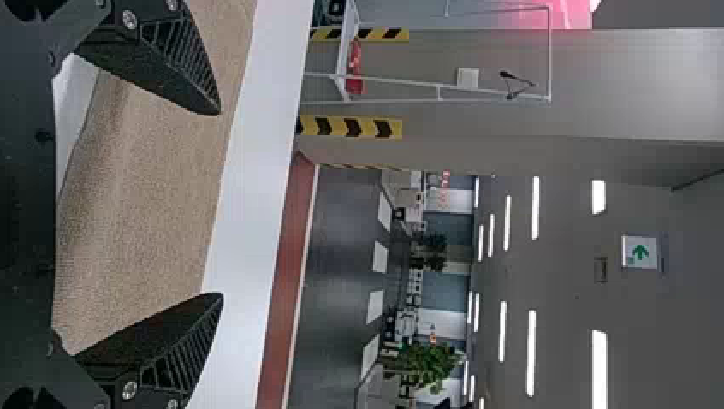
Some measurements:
Q1. distance camera point <341, 142>
A rough figure will do.
A1. Somewhere near 8 ft.

Q2. Depth of point <362, 206> from the viewer? A rough figure will do.
A2. Approximately 17 ft.

Q3. Measure point <341, 142> to the towel at <153, 187>, straight line. A rough figure will do.
A3. Approximately 7 ft.

Q4. Am I right that point <320, 370> is closer to the camera than the towel at <153, 187>, or not? Return a boolean.
A4. false

Q5. Determine the distance from point <350, 387> to point <365, 23>. A rough figure will do.
A5. They're about 16 ft apart.

Q6. Can you tell if point <553, 355> is closer to the camera than point <365, 23>? Return a boolean.
A6. false

Q7. please estimate depth for point <350, 387>
A rough figure will do.
A7. It's about 18 ft away.

